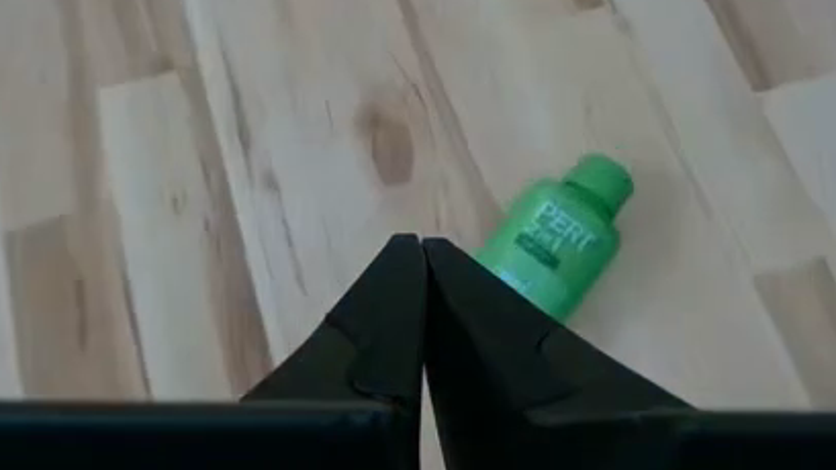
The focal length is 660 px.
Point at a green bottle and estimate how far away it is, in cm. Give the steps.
Pixel: (550, 248)
Edges: (521, 194), (610, 259)
Apparent span = √((610 - 521)² + (259 - 194)²) = 110 px
Physical span ≈ 3.9 cm
Distance from the camera = focal length × physical span / apparent span = 660 × 3.9 / 110 = 23.4 cm
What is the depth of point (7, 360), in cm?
24.1
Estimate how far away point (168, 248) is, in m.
0.256
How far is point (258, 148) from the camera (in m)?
0.271
